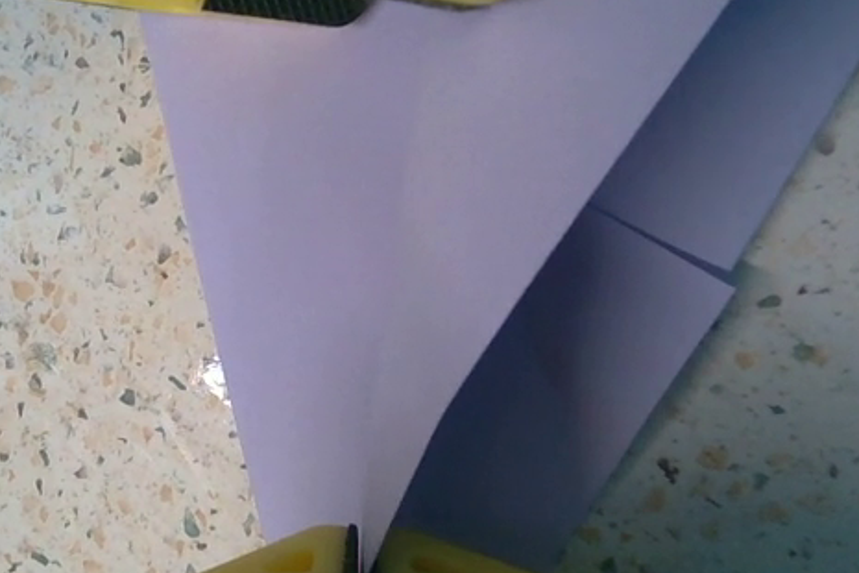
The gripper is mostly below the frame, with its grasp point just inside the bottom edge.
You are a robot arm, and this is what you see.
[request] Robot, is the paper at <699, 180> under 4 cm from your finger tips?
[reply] No.
